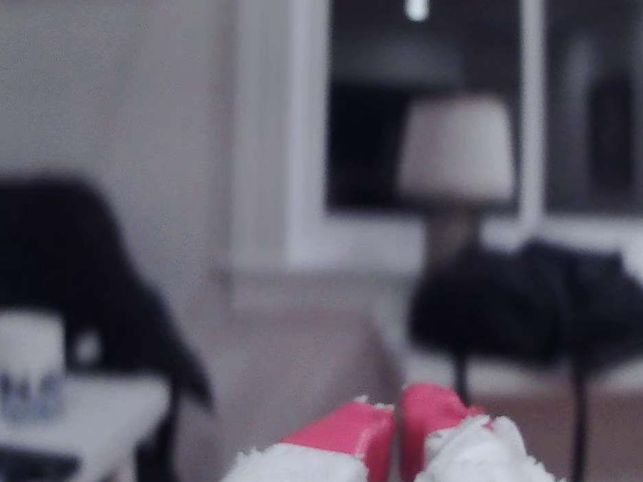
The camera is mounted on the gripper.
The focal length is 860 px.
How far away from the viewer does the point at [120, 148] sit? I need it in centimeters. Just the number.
182.7
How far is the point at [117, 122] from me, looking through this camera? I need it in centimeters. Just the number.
181.9
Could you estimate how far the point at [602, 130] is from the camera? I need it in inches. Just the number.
74.1
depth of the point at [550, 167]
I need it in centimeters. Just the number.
189.8
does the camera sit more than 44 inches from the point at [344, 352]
Yes.
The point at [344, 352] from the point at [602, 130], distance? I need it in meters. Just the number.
0.789
